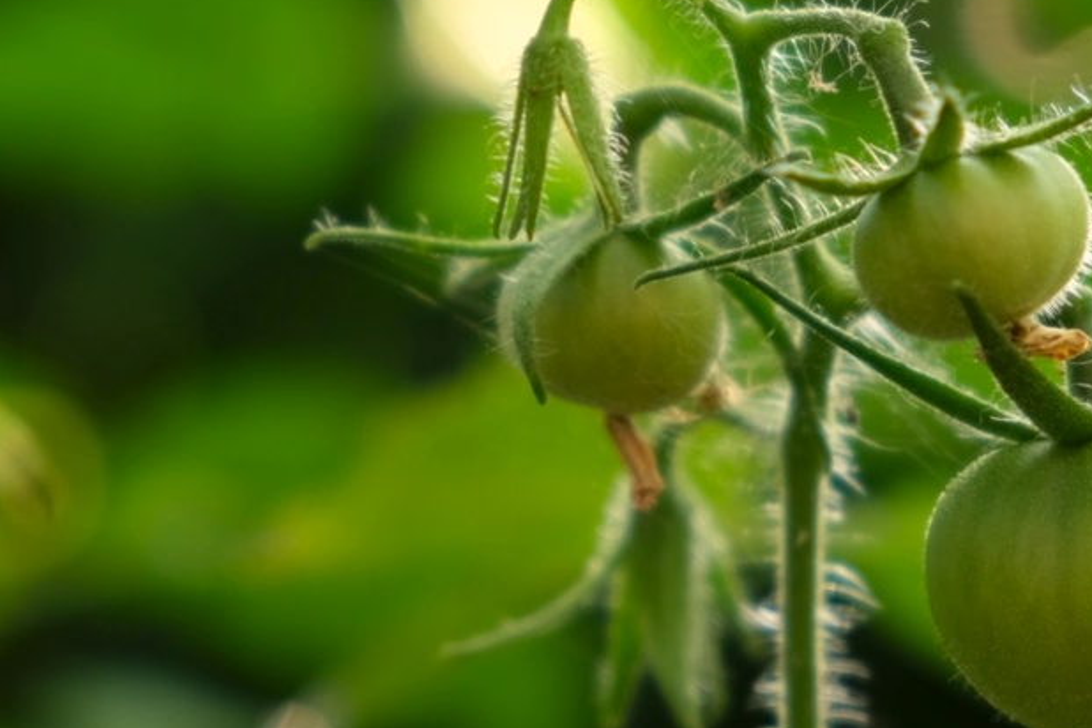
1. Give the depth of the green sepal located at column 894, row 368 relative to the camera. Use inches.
The camera is 9.4 in from the green sepal located at column 894, row 368.
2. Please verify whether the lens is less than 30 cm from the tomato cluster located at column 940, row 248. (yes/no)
yes
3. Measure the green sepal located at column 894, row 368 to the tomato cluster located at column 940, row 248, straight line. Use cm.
That's roughly 0.9 cm.
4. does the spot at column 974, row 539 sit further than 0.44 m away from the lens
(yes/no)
no
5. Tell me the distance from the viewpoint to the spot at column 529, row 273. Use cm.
Approximately 25.9 cm.
